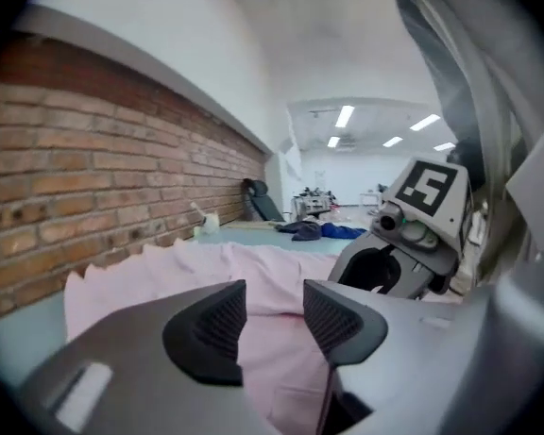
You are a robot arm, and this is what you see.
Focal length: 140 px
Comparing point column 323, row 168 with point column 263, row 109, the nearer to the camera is point column 263, row 109.
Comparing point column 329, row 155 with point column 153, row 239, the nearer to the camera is point column 153, row 239.
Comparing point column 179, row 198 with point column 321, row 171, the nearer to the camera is point column 179, row 198.
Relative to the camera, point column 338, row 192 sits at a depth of 4.1 m.
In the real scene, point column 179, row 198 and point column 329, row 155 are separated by 4.5 m, point to point.
